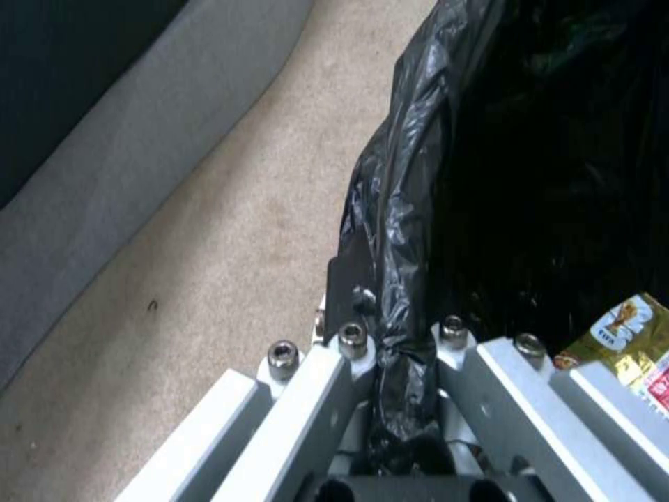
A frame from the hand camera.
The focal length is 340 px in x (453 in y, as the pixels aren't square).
The 3D distance between the surface at 386,82 and the surface at 350,141 comes to 4.9 inches.
The surface at 58,354 is at a depth of 19.0 inches.
Between the surface at 33,169 and the surface at 350,141, the object deeper in the scene is the surface at 350,141.
Checking the surface at 242,273 against the surface at 386,82, the farther from the camera turns out to be the surface at 386,82.
The surface at 60,26 appears at a camera distance of 15.9 inches.
The distance from the camera to the surface at 247,32 is 24.7 inches.
